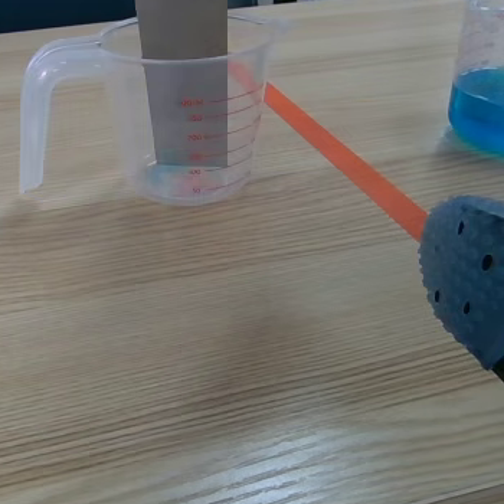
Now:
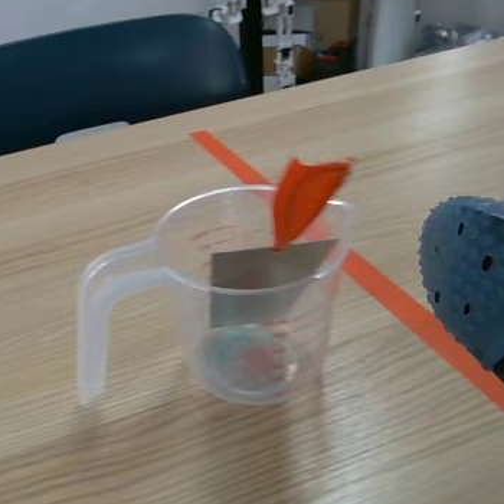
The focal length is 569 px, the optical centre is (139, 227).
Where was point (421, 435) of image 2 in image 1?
[322, 239]
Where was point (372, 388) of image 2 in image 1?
[289, 206]
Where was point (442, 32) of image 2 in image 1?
hidden
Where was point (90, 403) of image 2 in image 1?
[28, 196]
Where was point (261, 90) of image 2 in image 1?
hidden
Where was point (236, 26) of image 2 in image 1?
out of view
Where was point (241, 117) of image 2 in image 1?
hidden
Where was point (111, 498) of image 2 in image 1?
[28, 258]
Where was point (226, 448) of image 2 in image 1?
[142, 234]
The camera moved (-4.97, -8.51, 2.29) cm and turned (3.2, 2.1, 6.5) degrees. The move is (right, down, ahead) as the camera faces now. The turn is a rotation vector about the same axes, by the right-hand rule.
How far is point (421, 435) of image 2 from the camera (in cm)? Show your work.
Match in image 1: (322, 239)
Lens distortion: small
Without the rotation = (322, 239) rotated by (-3.2, -2.1, -6.5) degrees = (302, 251)
Disparity in y = 251 - 435 = -184 px
Pixels from centre = 251 - 227 = 24 px
Depth = (focal length * move down - pixels from centre * move ahead) / disparity = (569 * (-8.51) - 24 * 2.29) / (-184) = (-4842.19 - 54.96) / (-184) = -4897.15 / (-184) = 26.6 cm
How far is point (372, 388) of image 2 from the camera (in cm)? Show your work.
Match in image 1: (289, 206)
Lens distortion: small
Without the rotation = (289, 206) rotated by (-3.2, -2.1, -6.5) degrees = (265, 222)
Disparity in y = 222 - 388 = -166 px
Pixels from centre = 222 - 227 = -5 px
Depth = (focal length * move down - pixels from centre * move ahead) / disparity = (569 * (-8.51) - (-5) * 2.29) / (-166) = (-4842.19 - (-11.45)) / (-166) = -4830.74 / (-166) = 29.1 cm
